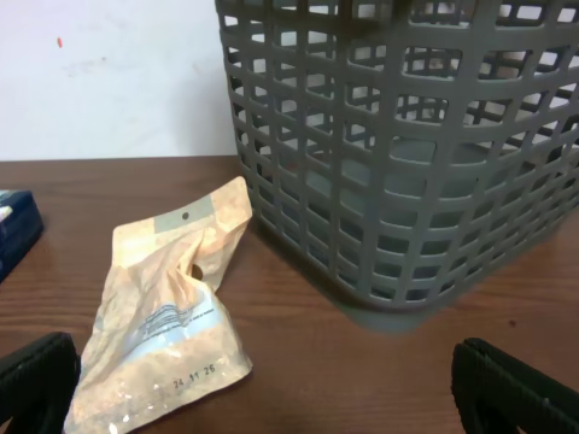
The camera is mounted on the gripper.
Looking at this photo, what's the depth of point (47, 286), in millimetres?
Around 344 millimetres.
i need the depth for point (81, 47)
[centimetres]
Around 50.8 centimetres.
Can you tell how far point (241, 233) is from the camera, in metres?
Around 0.350 metres.
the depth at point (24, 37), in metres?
Around 0.492 metres.
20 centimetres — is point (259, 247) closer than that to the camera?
No.
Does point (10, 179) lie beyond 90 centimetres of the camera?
No.
